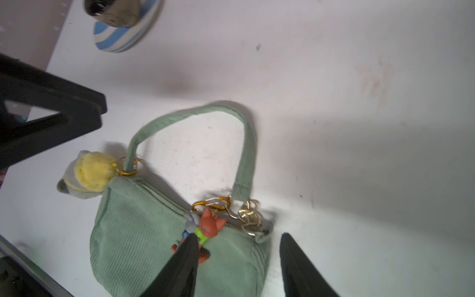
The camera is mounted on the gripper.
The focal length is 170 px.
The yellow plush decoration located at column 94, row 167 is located 27.0cm from the end effector's fingertips.
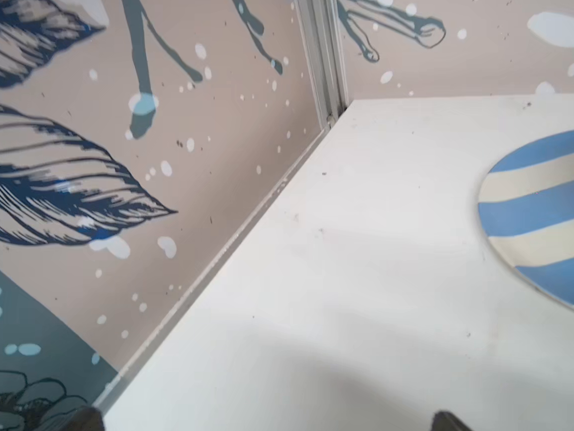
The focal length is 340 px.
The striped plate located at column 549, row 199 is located 28.2cm from the end effector's fingertips.
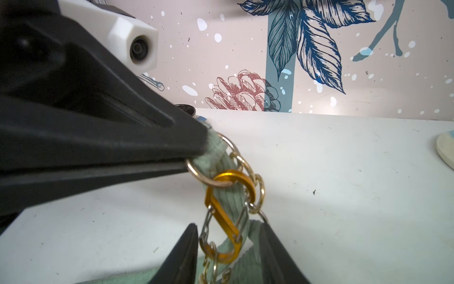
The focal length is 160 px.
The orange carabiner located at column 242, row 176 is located 3.9cm from the end effector's fingertips.
